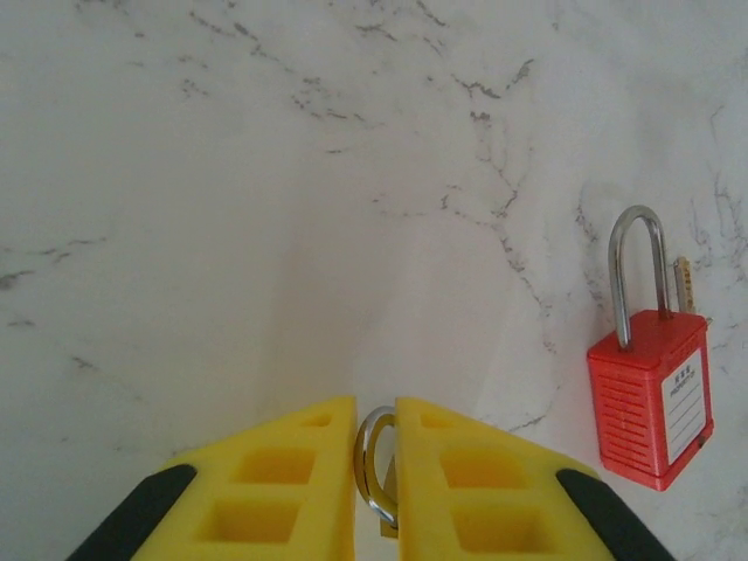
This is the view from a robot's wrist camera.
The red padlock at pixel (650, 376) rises two centimetres from the table.
